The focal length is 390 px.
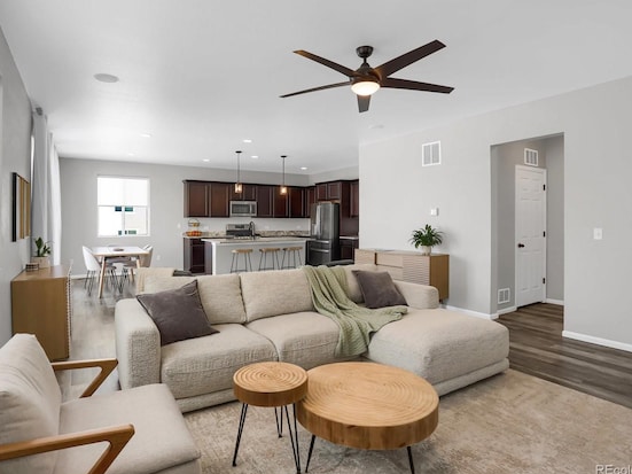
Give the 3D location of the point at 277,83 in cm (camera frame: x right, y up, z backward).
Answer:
(-40, 157, -398)

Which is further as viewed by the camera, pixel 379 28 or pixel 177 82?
pixel 177 82

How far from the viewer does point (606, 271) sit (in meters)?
4.12

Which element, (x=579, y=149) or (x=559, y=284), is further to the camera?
(x=559, y=284)

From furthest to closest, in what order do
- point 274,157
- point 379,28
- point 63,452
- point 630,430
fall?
point 274,157 → point 379,28 → point 630,430 → point 63,452

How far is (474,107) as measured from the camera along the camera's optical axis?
16.1 feet

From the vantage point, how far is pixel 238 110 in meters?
4.95

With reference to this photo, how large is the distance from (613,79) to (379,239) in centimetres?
370

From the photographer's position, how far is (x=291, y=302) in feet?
11.7

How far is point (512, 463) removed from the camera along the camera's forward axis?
2.11 metres

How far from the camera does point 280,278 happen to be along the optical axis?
3.64 metres

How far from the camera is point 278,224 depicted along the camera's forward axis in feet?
36.2

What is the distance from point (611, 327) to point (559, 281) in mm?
2218

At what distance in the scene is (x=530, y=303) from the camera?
6.08 meters

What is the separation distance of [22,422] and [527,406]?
288cm

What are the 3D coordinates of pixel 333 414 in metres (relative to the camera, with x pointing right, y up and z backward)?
(0.08, -0.82, -1.83)

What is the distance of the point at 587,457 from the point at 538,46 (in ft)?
9.81

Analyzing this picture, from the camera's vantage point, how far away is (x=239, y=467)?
6.66 ft

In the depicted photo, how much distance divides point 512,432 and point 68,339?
12.0 feet

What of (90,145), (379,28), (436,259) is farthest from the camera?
(90,145)

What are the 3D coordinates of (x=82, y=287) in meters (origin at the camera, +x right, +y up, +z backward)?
(-4.50, -0.97, -7.41)

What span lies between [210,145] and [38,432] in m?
6.32

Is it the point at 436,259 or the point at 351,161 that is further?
the point at 351,161
